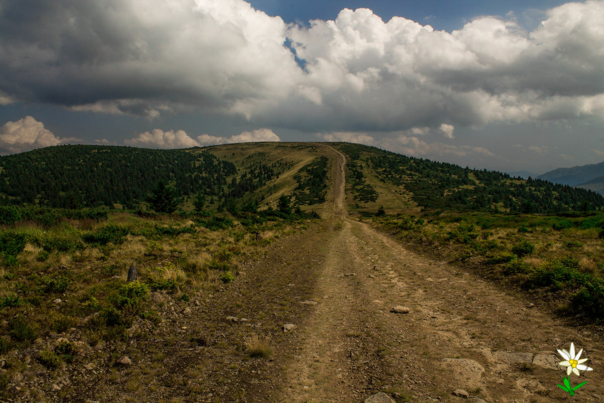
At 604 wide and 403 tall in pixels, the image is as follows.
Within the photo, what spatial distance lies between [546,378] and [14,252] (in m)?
17.5

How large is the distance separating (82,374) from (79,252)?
28.2 ft

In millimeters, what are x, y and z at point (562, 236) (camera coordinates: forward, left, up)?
(18469, -19509, -2615)

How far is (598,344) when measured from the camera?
5707 mm

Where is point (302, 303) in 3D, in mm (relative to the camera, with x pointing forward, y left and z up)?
(9547, -10, -3919)

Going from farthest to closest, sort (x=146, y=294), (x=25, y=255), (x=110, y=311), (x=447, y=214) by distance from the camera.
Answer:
(x=447, y=214)
(x=25, y=255)
(x=146, y=294)
(x=110, y=311)

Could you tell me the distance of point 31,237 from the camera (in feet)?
39.3

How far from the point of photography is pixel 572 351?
4684 millimetres

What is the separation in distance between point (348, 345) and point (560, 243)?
17.0 metres

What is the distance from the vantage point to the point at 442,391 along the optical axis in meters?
4.73

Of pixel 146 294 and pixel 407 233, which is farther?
pixel 407 233

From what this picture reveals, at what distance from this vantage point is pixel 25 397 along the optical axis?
14.6 ft

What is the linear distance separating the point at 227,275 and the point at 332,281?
16.4 ft

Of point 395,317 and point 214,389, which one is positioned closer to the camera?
point 214,389

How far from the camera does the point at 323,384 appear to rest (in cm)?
517

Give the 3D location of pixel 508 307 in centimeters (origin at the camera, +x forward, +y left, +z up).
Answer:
(817, -683, -350)

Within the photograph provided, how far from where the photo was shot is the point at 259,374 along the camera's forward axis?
559 cm

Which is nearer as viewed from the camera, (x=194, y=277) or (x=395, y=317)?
(x=395, y=317)

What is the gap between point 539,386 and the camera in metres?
4.58

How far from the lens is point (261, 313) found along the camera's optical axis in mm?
8727

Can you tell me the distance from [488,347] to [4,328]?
11.6m

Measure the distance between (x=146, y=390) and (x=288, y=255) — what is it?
42.5 ft

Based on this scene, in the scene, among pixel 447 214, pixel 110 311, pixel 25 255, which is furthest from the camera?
pixel 447 214
